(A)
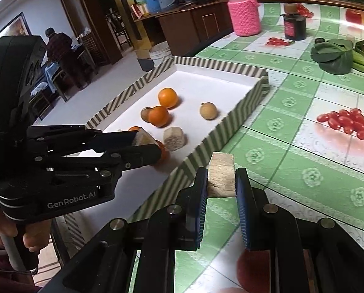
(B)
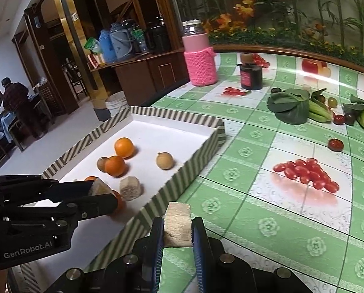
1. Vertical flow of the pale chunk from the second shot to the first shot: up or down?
up
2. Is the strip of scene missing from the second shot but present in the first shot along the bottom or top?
bottom
